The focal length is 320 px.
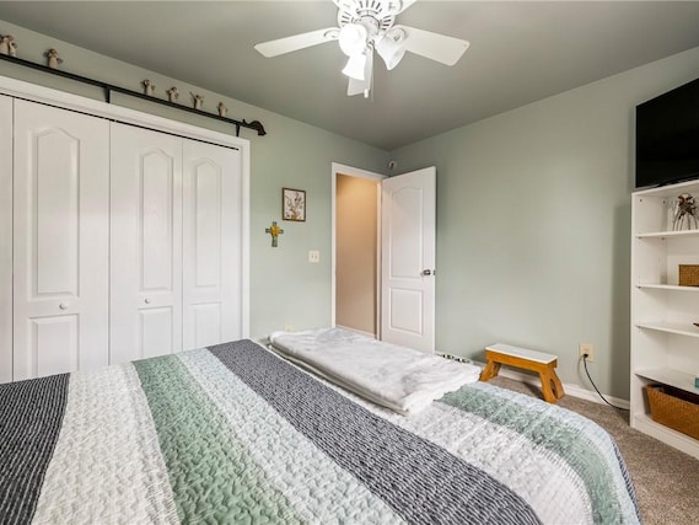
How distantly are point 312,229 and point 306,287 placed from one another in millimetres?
586

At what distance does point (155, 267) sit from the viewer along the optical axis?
2.31 meters

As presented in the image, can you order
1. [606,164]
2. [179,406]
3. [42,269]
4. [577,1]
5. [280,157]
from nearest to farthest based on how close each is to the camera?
[179,406] < [577,1] < [42,269] < [606,164] < [280,157]

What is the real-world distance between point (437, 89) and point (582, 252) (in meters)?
1.68

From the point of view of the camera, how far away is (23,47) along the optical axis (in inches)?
73.9

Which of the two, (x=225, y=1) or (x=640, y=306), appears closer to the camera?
(x=225, y=1)

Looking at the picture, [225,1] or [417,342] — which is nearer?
[225,1]

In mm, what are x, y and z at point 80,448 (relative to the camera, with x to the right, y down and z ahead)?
(-658, 454, 789)

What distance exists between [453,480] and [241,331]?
93.4 inches

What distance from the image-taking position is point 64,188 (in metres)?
1.99

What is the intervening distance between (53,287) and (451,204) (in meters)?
3.22

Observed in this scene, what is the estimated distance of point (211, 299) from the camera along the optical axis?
258 cm

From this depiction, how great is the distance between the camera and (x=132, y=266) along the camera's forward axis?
2216 millimetres

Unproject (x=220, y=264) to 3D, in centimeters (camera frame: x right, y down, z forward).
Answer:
(-105, 2, 263)

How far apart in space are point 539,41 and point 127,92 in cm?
266

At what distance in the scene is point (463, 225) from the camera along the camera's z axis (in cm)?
316

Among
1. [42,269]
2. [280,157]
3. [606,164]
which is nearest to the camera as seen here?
[42,269]

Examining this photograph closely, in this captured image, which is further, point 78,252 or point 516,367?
point 516,367

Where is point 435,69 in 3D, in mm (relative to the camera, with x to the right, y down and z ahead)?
(598, -1335, 2192)

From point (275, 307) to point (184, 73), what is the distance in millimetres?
1972

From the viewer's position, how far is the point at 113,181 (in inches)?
84.3

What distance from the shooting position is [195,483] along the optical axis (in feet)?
2.14

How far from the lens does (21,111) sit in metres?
1.86
